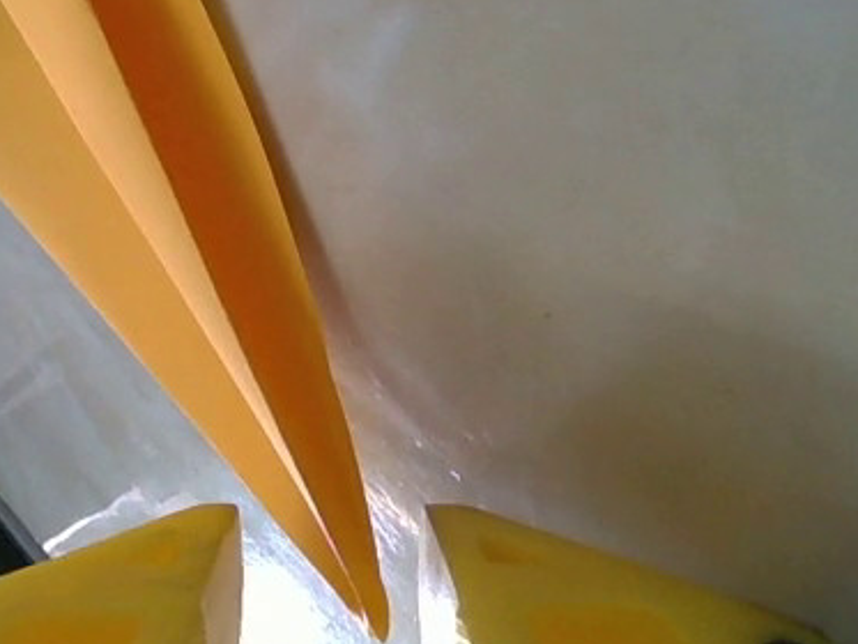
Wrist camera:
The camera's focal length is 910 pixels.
TCP line-up move for the paper at (x=37, y=3) (metres; use signs: + is right and down) = (-0.035, -0.047)
the paper at (x=37, y=3) along-axis offset from the gripper tips (metres) = 0.041
